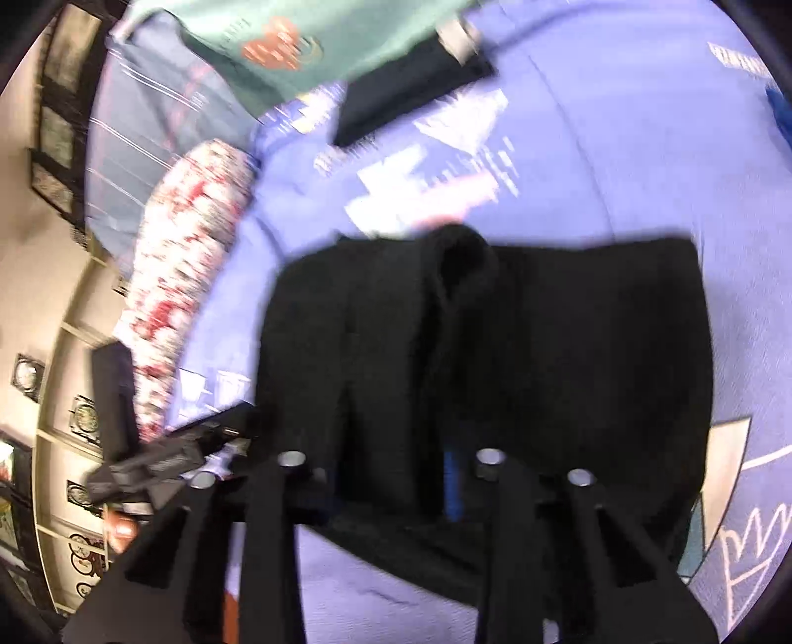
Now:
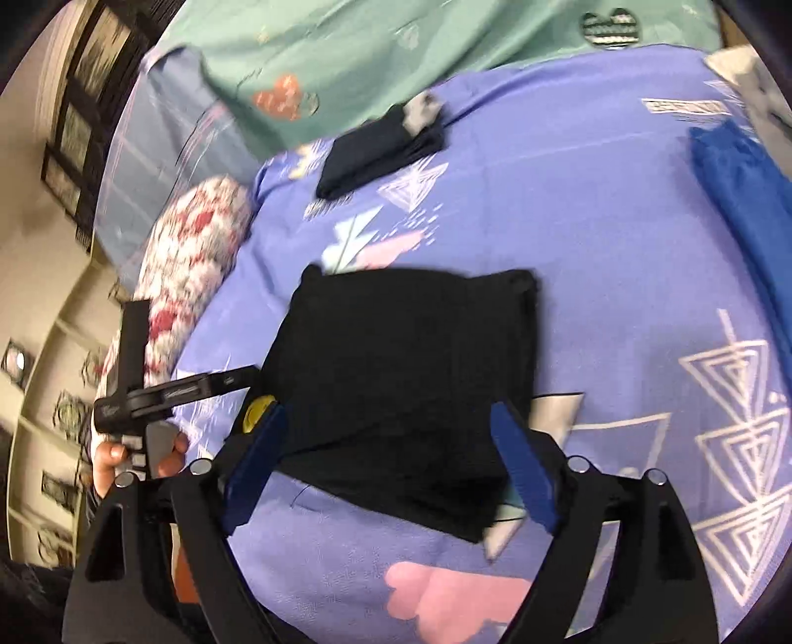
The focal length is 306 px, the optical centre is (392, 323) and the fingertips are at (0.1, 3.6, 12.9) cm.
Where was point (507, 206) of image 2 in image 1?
[606, 147]
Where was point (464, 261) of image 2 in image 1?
[577, 220]
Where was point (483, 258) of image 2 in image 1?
[602, 215]
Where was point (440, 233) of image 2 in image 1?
[524, 183]
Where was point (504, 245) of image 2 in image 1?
[624, 197]
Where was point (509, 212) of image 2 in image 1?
[612, 155]
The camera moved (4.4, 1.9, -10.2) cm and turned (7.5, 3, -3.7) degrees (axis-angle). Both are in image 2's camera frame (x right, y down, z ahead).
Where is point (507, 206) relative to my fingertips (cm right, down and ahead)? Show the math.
Same point in image 1: (606, 147)
Lens distortion: too large to triangulate
Depth ≈ 28.8 cm
Right of the camera ≈ 12.0 cm
Down from the camera ≈ -12.3 cm
Offset = (right, down, depth) − fingertips = (12.0, -12.3, 28.8) − (0.1, 3.6, 12.9) = (11.9, -15.9, 15.9) cm
If I closed now, would that point be between the fingertips? no
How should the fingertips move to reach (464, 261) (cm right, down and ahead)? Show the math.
Same point in image 1: (577, 220)
Lens distortion: too large to triangulate
Depth ≈ 28.3 cm
Right of the camera ≈ 6.8 cm
Down from the camera ≈ -6.0 cm
Offset = (right, down, depth) − fingertips = (6.8, -6.0, 28.3) − (0.1, 3.6, 12.9) = (6.7, -9.6, 15.4) cm
If I closed now, would that point be between the fingertips? no
